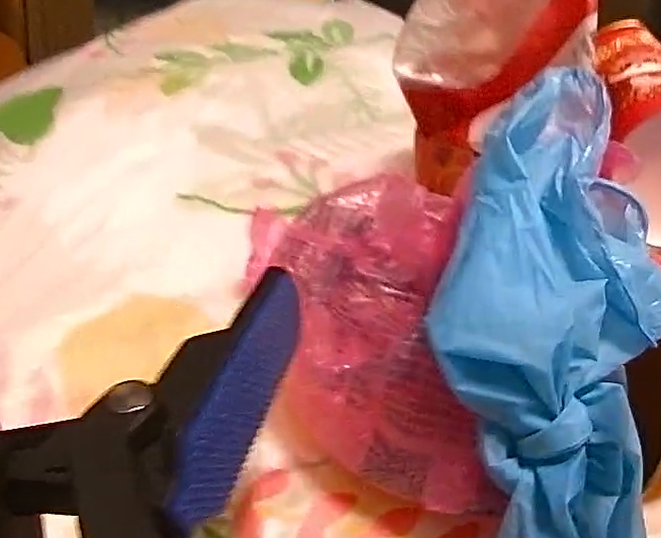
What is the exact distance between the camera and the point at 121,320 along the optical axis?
20.7 cm

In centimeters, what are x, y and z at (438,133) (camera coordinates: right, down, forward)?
(4.0, -5.1, 22.6)

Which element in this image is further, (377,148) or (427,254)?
(377,148)

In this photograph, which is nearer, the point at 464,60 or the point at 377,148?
the point at 464,60

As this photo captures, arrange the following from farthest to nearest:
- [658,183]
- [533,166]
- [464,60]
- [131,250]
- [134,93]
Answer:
[134,93]
[131,250]
[464,60]
[658,183]
[533,166]

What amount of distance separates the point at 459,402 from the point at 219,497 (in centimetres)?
6.6

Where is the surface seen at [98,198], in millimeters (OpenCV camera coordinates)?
(-102, -25, 256)

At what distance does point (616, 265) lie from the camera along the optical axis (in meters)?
0.129

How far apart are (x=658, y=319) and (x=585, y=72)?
69mm

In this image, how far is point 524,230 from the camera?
0.129m

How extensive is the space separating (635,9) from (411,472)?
2.651 feet

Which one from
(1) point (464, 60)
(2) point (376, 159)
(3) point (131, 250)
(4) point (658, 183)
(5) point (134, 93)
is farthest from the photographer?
(5) point (134, 93)

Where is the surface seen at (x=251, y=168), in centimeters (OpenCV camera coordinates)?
(-3.8, -4.6, 28.8)

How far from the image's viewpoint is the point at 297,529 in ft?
0.520

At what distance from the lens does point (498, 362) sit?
0.402 feet

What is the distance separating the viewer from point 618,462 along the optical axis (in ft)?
0.406

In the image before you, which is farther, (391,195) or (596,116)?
(391,195)

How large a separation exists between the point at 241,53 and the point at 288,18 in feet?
0.278

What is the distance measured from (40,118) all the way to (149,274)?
14.7 cm

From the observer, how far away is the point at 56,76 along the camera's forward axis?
363mm

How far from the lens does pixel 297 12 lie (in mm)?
471

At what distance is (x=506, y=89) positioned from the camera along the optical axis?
196mm

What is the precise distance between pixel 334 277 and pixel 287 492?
63 millimetres
